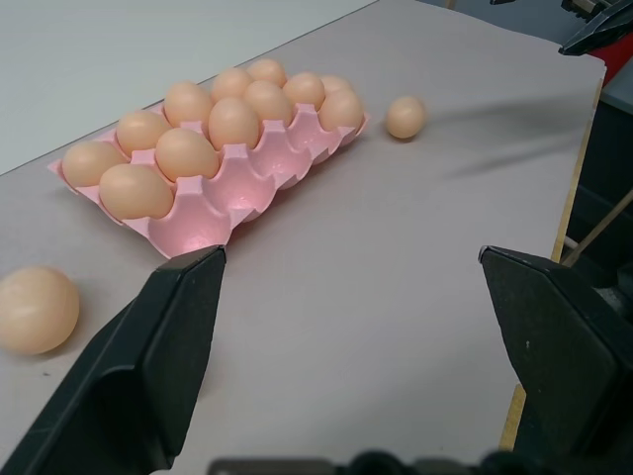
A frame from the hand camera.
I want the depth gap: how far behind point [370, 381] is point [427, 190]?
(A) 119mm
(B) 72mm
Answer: (A)
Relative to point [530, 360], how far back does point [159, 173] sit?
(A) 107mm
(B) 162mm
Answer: (B)
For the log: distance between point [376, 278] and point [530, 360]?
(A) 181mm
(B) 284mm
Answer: (A)
